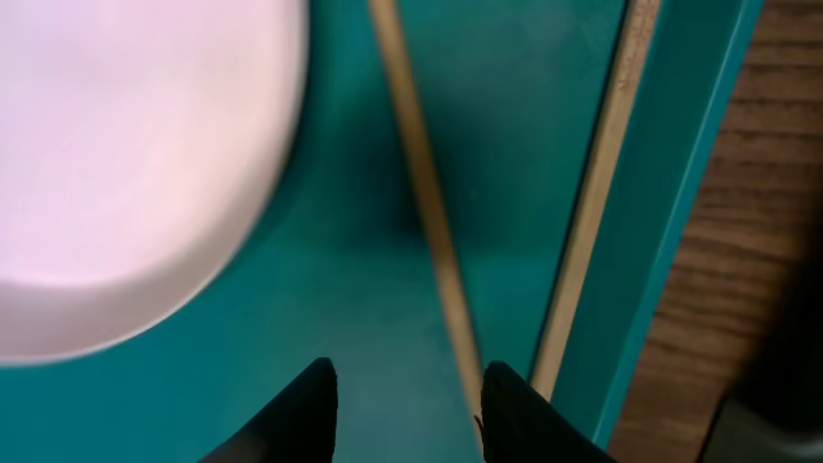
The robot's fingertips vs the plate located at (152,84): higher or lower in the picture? lower
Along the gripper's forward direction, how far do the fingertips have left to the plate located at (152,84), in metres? 0.050
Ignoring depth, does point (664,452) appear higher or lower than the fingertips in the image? lower
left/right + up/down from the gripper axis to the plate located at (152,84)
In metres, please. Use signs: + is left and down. (0.072, -0.060)
